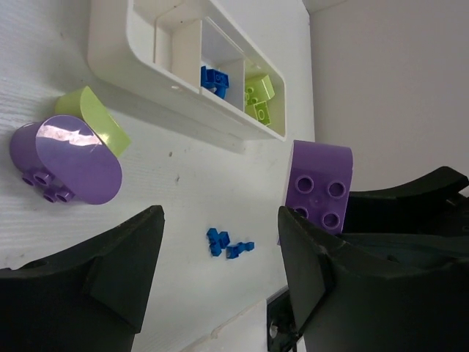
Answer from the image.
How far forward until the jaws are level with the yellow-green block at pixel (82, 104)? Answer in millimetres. Around 69 millimetres.
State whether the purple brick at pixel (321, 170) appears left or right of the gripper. Right.
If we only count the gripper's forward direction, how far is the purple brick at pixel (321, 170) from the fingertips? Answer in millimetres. Around 17 millimetres.
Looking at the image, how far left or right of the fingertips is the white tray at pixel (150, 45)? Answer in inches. 2.9 inches left.
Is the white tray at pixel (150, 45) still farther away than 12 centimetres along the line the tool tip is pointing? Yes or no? Yes.
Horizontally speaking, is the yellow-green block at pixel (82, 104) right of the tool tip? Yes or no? No.
